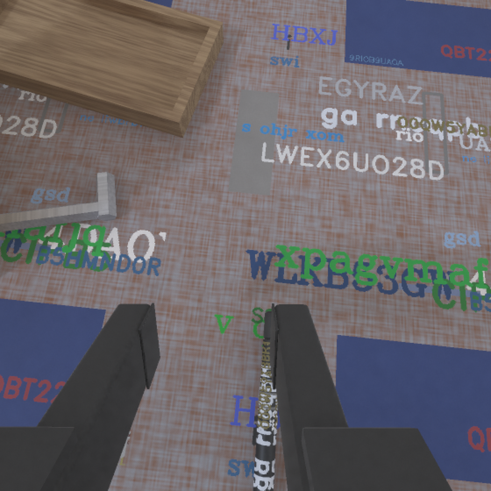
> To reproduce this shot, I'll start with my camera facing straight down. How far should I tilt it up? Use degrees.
15
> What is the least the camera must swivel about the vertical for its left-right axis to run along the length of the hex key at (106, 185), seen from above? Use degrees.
9
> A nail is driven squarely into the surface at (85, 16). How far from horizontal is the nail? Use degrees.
90
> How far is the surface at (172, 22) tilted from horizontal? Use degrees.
89
